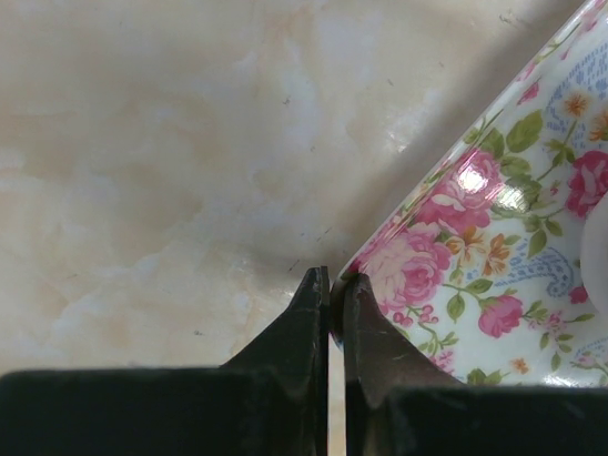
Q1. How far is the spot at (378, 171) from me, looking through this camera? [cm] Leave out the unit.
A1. 13.9

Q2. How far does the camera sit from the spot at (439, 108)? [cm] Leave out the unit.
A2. 13.0

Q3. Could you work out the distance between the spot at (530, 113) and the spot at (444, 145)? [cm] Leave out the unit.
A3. 2.5

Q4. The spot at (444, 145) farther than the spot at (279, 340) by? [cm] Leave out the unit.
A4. 4.3

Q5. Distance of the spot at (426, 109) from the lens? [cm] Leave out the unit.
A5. 13.1

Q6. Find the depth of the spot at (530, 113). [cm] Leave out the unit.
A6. 12.9

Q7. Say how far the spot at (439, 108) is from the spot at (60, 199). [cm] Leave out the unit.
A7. 11.3

